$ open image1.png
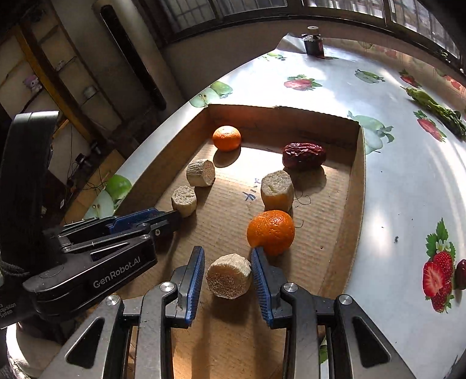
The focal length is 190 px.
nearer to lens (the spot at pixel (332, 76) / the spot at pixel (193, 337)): spot at pixel (193, 337)
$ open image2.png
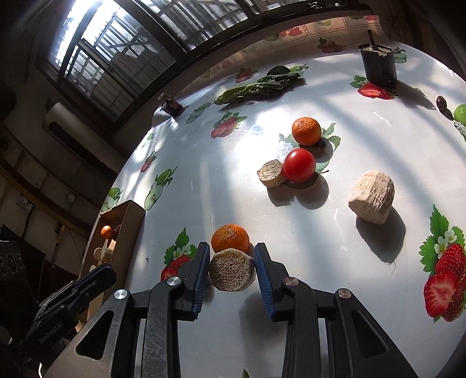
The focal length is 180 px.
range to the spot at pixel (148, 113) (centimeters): 136
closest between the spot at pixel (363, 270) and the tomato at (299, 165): spot at pixel (363, 270)
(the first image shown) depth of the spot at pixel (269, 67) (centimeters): 38
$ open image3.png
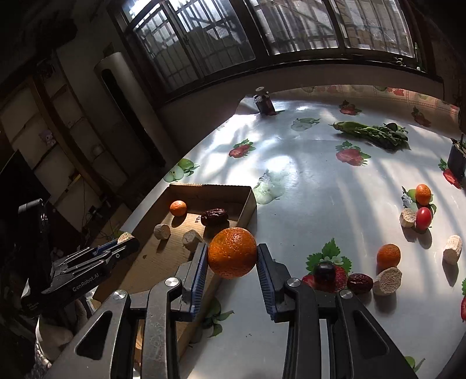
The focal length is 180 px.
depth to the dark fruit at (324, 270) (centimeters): 16
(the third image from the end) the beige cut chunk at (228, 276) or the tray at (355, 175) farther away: tray
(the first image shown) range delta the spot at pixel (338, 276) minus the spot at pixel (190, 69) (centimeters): -142
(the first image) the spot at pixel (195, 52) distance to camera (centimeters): 131
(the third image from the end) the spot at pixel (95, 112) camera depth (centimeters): 129
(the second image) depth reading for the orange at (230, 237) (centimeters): 14
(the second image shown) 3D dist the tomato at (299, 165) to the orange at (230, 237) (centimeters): 8
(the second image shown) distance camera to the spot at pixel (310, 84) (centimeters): 24
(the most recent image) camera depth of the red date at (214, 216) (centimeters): 28
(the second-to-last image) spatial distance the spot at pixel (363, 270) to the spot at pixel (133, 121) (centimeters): 191
